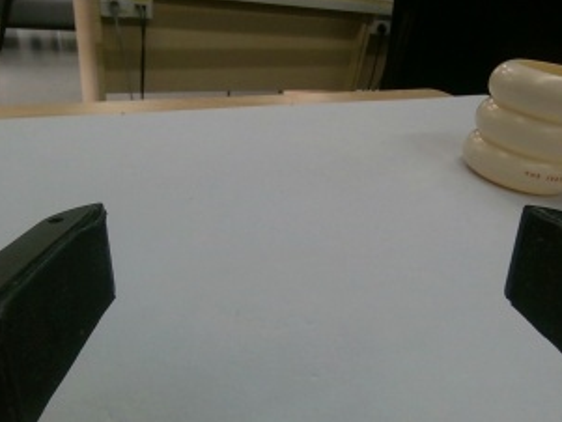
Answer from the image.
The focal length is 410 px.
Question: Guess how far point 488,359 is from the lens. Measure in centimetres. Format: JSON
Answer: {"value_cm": 19.8}

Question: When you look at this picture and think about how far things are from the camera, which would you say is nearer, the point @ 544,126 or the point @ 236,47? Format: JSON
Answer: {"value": "point @ 544,126"}

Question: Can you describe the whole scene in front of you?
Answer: I'm looking across a pale, mostly empty tabletop, with my two dark gripper fingers at the left and right edges. A cream-coloured object made of stacked rounded rings stands on the right and is partly cut off by the edge of the view. Behind the table are a beige panel, some sockets with cables and a dark area at the upper right.

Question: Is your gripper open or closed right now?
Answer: My gripper is open.

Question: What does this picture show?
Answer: It shows a light-coloured table surface seen between two dark gripper fingers, with a cream ringed object on the right side.

